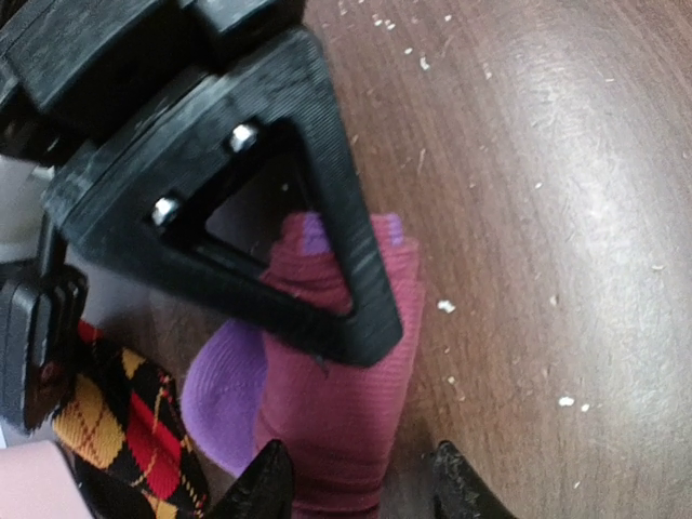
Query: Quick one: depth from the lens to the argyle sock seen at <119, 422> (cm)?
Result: The camera is 12.3 cm from the argyle sock seen at <119, 422>.
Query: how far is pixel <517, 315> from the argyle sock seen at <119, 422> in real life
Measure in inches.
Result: About 6.2 in apart.
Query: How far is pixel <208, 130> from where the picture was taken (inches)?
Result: Roughly 2.4 in.
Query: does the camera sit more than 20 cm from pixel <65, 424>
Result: No
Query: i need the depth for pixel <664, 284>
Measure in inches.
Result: The depth is 3.4 in.
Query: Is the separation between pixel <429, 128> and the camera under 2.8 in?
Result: No
